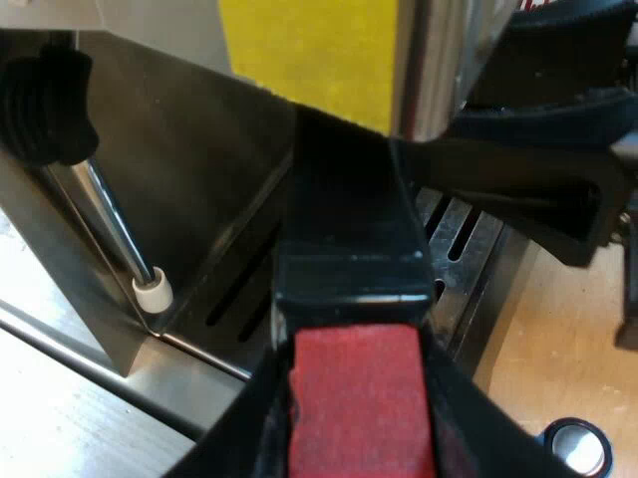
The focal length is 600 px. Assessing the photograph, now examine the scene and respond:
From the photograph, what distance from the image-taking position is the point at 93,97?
174 mm

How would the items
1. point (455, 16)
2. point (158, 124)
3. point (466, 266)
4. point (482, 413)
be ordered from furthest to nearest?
point (466, 266) > point (158, 124) > point (482, 413) > point (455, 16)

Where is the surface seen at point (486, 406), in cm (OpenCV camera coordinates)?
(2.4, 2.2, 8.9)

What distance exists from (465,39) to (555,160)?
0.332 ft

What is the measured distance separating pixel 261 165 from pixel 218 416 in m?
0.214

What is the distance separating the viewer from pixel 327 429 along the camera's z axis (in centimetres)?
8.3

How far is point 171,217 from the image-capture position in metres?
0.235

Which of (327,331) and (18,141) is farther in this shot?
(18,141)

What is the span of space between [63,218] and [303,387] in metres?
0.133

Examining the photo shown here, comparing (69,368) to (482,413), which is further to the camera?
(69,368)

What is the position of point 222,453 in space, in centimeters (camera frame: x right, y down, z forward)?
(-1.3, 2.6, 7.9)

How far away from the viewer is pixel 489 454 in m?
0.077

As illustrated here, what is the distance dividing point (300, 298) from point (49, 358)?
20.3 cm

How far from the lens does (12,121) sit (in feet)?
0.447

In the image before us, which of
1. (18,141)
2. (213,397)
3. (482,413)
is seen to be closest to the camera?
(482,413)

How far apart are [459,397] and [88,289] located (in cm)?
16.0

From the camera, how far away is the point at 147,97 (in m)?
0.196

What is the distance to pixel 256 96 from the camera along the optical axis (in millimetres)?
263

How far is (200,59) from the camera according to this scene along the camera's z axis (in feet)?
0.262

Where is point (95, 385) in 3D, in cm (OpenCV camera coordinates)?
(-9.4, 5.3, 24.7)

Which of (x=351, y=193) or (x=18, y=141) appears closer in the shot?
(x=351, y=193)

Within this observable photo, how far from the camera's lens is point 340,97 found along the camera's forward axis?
0.071 m

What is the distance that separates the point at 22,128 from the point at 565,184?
13.8 centimetres
